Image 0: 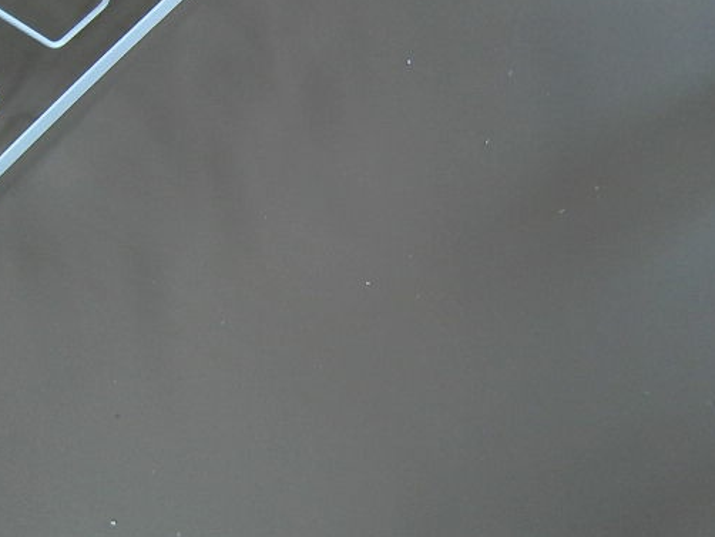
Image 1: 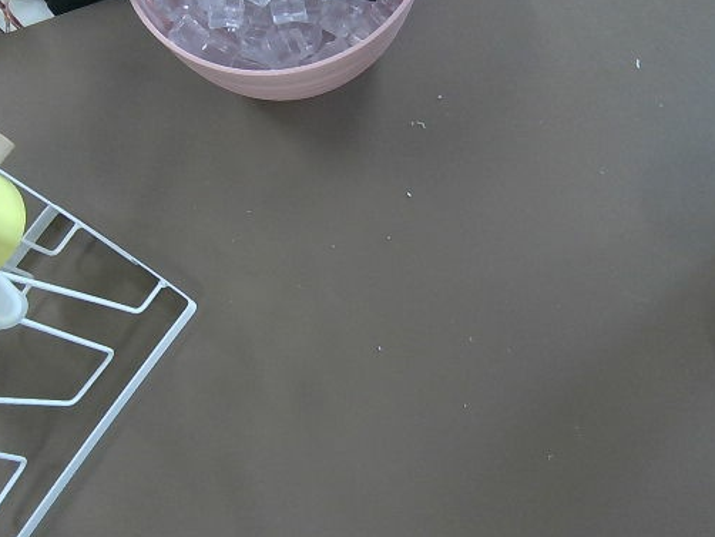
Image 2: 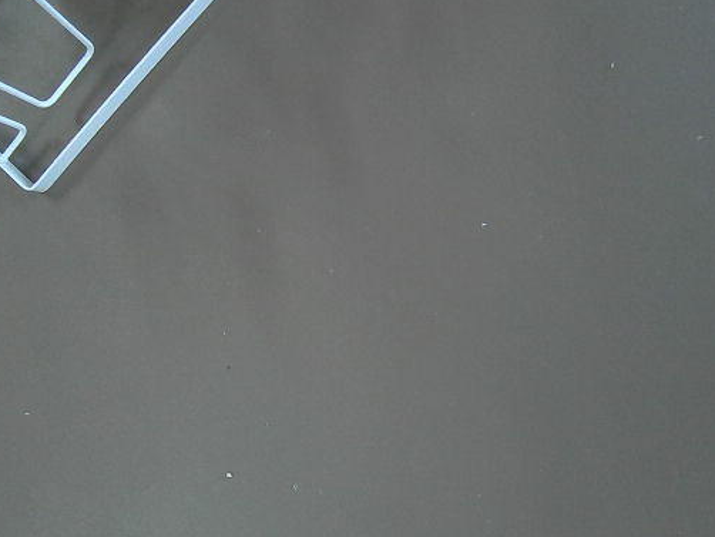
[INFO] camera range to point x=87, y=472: 15.0 inches
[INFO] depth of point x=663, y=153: 13.9 inches
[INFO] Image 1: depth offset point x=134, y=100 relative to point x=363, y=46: 4.1 inches
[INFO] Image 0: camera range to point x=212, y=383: 15.1 inches
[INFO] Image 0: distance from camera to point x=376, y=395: 15.2 inches
